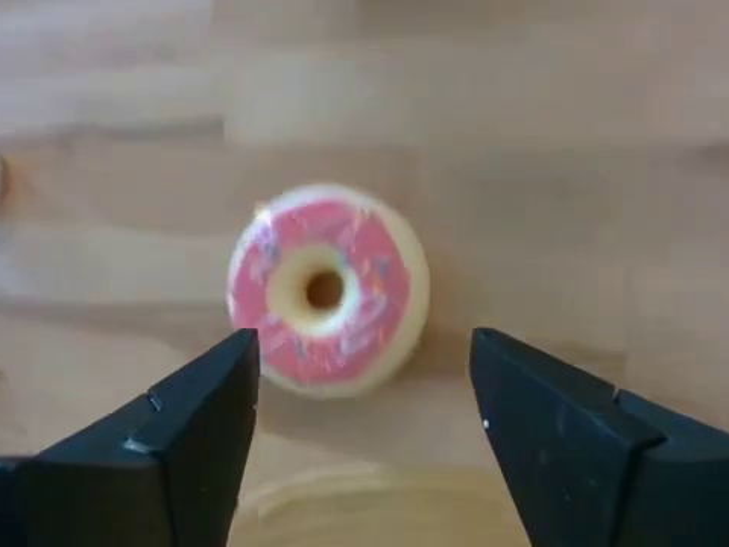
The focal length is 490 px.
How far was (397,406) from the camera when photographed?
207 millimetres

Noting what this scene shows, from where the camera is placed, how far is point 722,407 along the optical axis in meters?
0.177

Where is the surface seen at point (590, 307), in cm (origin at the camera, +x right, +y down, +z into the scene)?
(8.3, 1.3, 19.0)

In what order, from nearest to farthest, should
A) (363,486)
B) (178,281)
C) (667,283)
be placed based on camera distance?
(667,283), (363,486), (178,281)

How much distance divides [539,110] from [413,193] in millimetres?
58

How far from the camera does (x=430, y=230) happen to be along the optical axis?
8.18 inches

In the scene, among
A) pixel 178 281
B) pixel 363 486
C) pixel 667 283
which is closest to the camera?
pixel 667 283

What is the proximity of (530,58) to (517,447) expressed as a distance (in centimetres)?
16.7

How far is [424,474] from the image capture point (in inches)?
7.97

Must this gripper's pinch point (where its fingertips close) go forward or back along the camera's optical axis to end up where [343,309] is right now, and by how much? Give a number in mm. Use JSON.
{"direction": "forward", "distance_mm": 94}

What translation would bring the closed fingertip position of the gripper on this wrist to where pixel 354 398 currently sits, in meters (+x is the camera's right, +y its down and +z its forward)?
(-0.007, 0.036, 0.103)

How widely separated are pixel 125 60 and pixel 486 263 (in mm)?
225

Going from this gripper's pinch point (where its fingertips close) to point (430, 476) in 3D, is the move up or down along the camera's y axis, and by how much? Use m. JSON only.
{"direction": "down", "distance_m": 0.064}

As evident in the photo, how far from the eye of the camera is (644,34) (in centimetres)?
19.3

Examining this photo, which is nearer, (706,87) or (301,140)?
(706,87)

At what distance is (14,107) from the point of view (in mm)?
293

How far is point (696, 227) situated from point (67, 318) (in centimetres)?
30.1

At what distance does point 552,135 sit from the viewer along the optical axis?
0.648 feet

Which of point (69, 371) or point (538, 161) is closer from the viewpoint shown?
point (538, 161)

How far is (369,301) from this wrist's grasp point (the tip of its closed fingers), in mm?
87

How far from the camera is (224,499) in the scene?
7.9 centimetres

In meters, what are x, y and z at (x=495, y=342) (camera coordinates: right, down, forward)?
(0.025, 0.014, 0.099)

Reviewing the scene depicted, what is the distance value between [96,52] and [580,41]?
25.3 centimetres

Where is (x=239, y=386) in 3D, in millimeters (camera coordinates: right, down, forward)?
(-22, 20, 85)

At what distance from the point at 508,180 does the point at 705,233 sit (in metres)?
0.070

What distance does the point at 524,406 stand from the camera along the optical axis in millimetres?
86

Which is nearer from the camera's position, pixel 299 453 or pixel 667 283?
pixel 667 283
